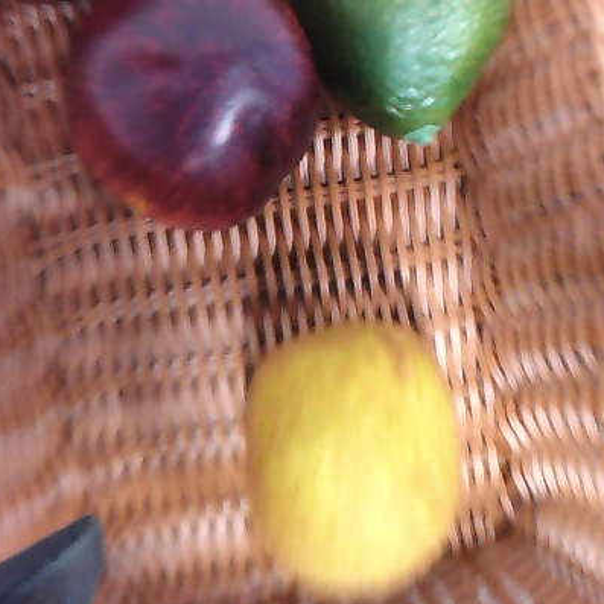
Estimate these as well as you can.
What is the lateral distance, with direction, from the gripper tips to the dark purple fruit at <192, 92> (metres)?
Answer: Approximately 0.038 metres left.
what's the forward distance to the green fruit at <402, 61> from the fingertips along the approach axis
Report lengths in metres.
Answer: 0.081 metres forward.
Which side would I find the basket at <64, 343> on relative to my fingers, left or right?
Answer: For the basket at <64, 343>, it's left.
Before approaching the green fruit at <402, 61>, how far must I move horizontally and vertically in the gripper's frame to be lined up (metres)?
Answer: Move the gripper 0.009 metres right and 0.081 metres up.
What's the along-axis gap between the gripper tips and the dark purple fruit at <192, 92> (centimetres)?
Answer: About 5.8 centimetres along the axis.
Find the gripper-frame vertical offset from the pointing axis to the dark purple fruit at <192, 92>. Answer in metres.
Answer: You'd move 0.074 metres up.
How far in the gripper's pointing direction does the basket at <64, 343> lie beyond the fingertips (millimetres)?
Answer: 87 millimetres.
